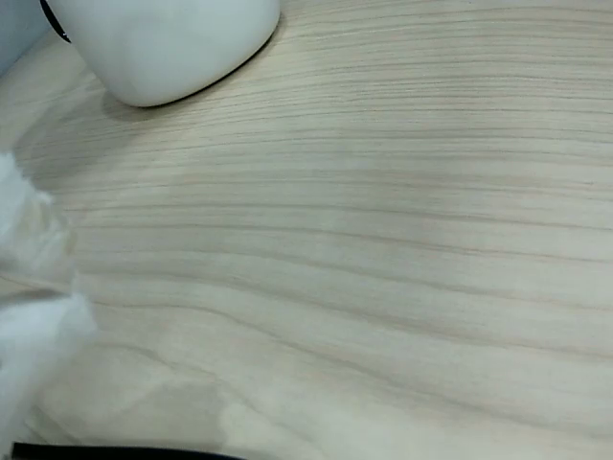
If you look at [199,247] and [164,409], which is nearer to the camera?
[164,409]

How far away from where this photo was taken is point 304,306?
0.110m

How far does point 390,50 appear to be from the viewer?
16.3cm

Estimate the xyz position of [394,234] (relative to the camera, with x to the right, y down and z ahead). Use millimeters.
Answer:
(12, -2, 114)

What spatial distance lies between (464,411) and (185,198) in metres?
0.098

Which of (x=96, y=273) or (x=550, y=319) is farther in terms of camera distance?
(x=96, y=273)

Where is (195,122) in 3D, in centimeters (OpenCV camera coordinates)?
(-4.5, -4.0, 17.8)

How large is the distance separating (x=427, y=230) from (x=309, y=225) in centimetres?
2.7

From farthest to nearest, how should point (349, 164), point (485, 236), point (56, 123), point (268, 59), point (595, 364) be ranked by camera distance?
point (56, 123) > point (268, 59) > point (349, 164) > point (485, 236) > point (595, 364)

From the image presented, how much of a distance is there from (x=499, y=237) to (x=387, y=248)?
2.3cm

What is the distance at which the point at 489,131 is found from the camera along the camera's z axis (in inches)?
4.85

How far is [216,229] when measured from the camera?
0.448 ft

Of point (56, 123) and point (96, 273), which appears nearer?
point (96, 273)

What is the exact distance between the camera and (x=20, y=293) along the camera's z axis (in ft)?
0.510

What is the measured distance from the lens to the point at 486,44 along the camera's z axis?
0.147m

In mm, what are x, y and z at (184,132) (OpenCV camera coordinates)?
(-48, -36, 176)

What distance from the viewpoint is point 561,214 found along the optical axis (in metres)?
0.101

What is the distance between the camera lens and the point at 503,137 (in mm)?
121

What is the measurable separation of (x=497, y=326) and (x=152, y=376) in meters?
0.071

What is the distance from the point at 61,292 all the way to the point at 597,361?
13.8 centimetres

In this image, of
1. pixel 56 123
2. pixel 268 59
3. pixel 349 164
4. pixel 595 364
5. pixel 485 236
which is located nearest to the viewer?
pixel 595 364

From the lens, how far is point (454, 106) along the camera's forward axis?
0.134 metres
